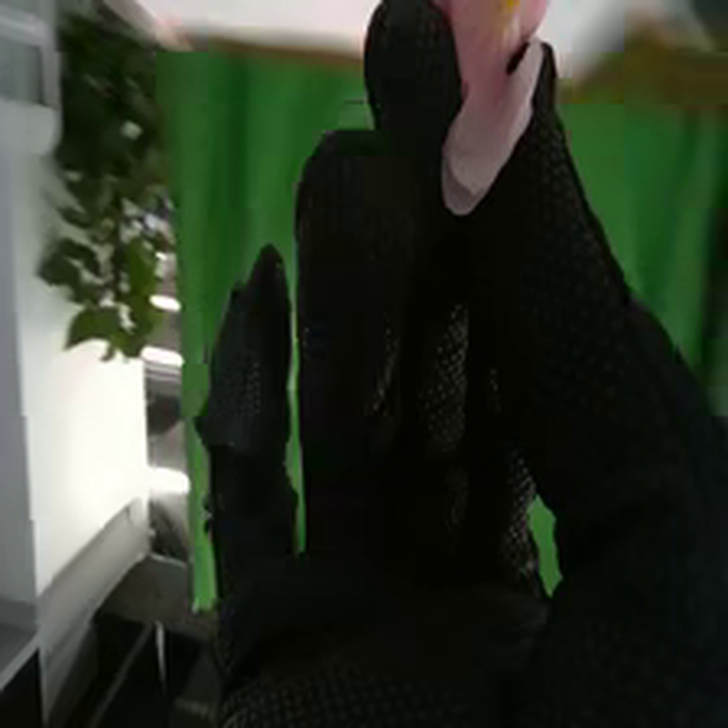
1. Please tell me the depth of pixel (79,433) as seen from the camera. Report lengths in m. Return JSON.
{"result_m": 2.59}
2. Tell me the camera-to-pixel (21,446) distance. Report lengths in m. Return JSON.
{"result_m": 2.25}
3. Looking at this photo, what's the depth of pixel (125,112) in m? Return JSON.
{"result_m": 2.23}
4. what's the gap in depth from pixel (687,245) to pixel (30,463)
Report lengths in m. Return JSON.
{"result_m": 1.21}
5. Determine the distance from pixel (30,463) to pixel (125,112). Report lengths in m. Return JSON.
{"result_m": 1.37}
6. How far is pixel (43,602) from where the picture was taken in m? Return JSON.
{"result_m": 2.44}
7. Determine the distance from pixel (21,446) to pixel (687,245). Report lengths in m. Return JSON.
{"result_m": 3.34}
